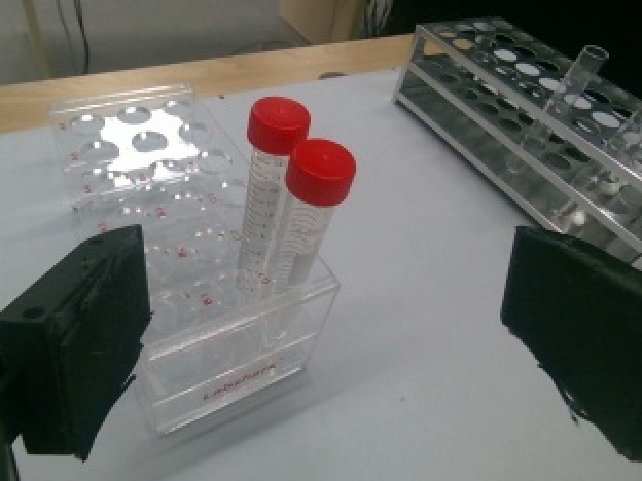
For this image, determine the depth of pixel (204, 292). 16.3cm
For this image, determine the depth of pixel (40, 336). 5.8cm
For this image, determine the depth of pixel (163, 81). 41.9cm
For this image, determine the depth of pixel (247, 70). 46.2cm
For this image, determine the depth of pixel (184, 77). 43.1cm
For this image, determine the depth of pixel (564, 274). 8.6cm
